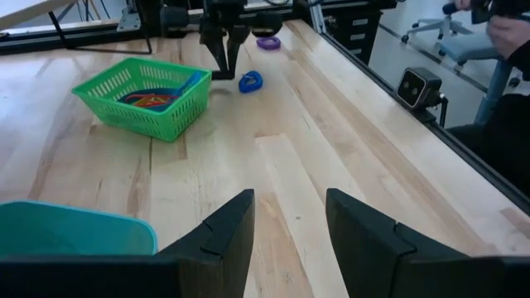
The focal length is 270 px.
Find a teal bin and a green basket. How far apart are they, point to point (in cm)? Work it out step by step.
Teal bin: pixel (45, 228), depth ≈ 22.6 cm
Green basket: pixel (137, 74), depth ≈ 42.2 cm
Offset in the image plane ≈ 18.9 cm
Depth offset = 42.2 - 22.6 = 19.6 cm
Distance = √(offset in the image plane² + depth offset²) = √(18.9² + 19.6²) = 27.2 cm
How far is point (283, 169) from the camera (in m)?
0.312
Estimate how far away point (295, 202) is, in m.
0.278
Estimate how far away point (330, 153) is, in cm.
33.0
